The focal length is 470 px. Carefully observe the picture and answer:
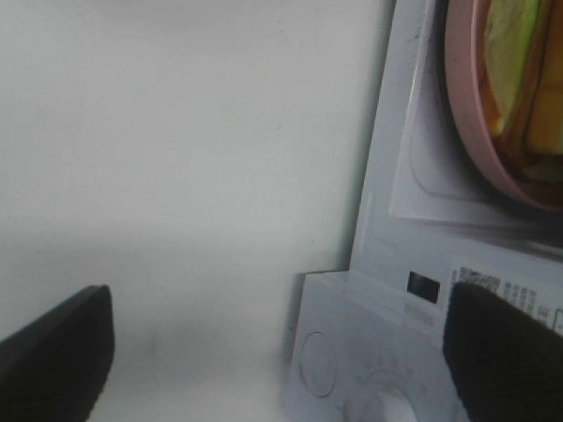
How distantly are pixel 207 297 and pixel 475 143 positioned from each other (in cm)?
18.4

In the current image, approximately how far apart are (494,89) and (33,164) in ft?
0.850

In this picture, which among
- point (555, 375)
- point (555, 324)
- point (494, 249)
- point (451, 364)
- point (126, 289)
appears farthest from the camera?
point (126, 289)

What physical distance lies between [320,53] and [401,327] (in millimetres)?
176

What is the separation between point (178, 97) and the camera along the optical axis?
263 mm

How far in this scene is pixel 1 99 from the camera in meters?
0.224

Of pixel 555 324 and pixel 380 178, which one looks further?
pixel 380 178

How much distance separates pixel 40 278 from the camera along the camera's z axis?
0.804 ft

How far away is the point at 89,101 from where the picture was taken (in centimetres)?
24.3

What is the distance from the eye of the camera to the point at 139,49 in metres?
0.249

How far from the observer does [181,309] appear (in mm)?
285

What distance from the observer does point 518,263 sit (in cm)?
18.2

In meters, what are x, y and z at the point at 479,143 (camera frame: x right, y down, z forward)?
(0.112, -0.039, 0.268)

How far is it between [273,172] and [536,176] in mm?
165

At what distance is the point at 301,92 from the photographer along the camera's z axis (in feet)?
0.981

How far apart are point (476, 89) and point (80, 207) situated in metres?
0.219

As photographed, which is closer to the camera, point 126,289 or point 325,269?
point 126,289

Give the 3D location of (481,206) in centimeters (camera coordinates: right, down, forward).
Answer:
(14.0, -0.3, 33.0)

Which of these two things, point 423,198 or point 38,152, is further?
point 423,198

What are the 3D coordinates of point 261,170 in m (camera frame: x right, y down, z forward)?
(-0.013, -0.026, 0.295)

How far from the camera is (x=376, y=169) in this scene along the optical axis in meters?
0.289

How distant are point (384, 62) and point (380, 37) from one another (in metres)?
0.016

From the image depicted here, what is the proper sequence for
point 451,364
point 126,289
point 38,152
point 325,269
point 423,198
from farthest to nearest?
point 325,269 → point 423,198 → point 126,289 → point 38,152 → point 451,364
